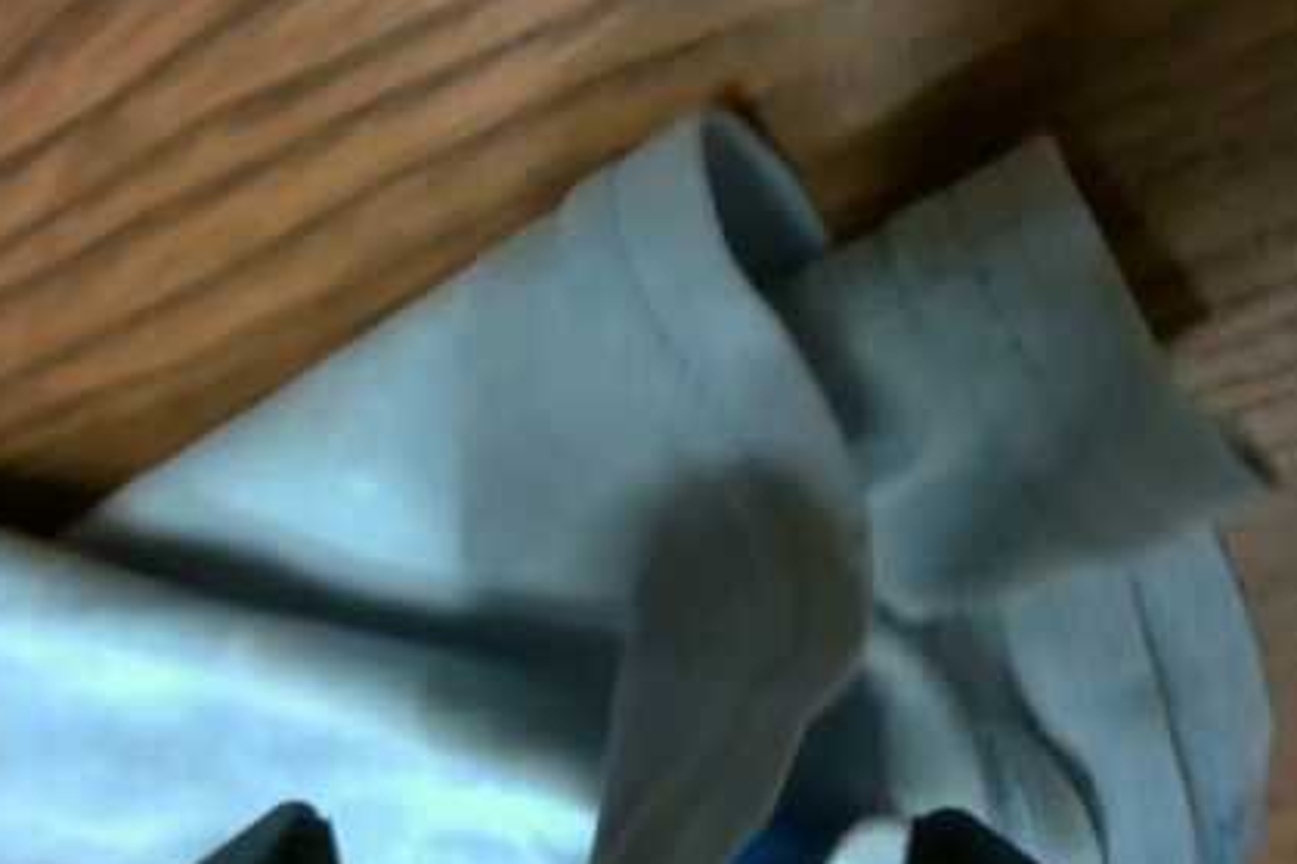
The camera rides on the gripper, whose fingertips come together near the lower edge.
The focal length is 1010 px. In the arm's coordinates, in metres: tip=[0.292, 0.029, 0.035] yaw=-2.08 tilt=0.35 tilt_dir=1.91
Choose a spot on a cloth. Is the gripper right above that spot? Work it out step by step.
Cloth: pixel (698, 568)
Where the gripper would land: (669, 660)
Error right in the picture ≈ 0.002 m
Error up in the picture ≈ 0.010 m
Picture right, in the arm's axes = (cos(yaw), sin(yaw)) = (cos(-2.08), sin(-2.08)) = (-0.487, -0.873)
Picture up, in the arm's axes = (-sin(yaw), cos(yaw)) = (0.873, -0.487)
Move = error right × picture right + error up × picture up = 0.002 × (-0.487, -0.873) + 0.010 × (0.873, -0.487) = (0.008, -0.007) m
Goal = tip + move = (0.292, 0.029) + (0.008, -0.007) = (0.300, 0.022) m
Distance to move = √(0.008² + (-0.007)²) = 0.011 m
Lined up (within 0.02 m)? 0.011 < 0.02, so yes
